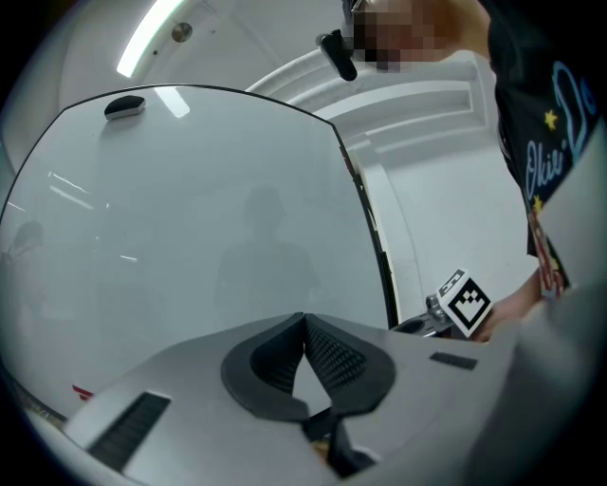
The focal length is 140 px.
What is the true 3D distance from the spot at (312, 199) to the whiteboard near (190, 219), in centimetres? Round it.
It's about 25 cm.
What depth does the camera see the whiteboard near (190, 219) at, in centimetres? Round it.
The camera is 19 cm from the whiteboard near (190, 219).
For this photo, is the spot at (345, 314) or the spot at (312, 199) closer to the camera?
The spot at (345, 314) is nearer the lens.
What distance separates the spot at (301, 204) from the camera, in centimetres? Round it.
About 30 cm.
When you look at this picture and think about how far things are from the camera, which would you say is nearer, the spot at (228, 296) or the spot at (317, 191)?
The spot at (228, 296).
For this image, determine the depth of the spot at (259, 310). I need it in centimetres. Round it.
Maybe 20 cm.
